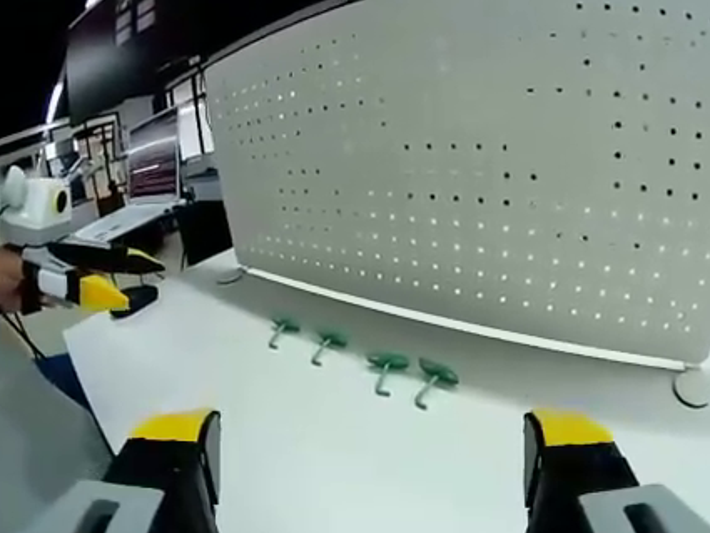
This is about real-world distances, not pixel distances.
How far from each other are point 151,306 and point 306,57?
47.1cm

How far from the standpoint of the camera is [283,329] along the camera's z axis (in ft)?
1.45

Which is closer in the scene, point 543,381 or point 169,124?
point 543,381

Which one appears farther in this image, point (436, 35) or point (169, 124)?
point (169, 124)

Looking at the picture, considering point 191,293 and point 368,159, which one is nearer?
point 368,159

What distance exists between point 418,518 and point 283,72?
0.49 m

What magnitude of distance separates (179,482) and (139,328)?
50.8cm

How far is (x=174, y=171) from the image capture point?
76.7cm

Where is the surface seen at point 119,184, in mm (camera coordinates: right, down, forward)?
(-3077, -1023, 3770)

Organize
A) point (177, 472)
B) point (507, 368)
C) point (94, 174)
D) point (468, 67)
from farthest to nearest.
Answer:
point (94, 174)
point (507, 368)
point (468, 67)
point (177, 472)

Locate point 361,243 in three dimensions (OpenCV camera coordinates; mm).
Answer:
(8, -29, 433)

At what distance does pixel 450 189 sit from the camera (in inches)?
13.20

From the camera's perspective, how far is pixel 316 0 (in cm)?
314.3

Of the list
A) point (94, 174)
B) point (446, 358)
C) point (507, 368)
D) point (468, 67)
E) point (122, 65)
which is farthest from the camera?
point (94, 174)

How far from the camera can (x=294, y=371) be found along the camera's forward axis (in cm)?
36.1

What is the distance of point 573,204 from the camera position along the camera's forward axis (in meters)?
0.27

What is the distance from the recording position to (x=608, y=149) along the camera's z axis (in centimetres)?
22.7

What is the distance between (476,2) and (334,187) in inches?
10.58

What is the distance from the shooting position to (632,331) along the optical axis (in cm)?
26.5

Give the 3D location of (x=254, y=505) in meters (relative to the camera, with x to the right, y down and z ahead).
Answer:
(-0.075, 0.178, 0.212)

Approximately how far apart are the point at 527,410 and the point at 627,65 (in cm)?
30.4

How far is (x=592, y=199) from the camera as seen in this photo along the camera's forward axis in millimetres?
253

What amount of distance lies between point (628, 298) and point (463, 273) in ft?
0.58
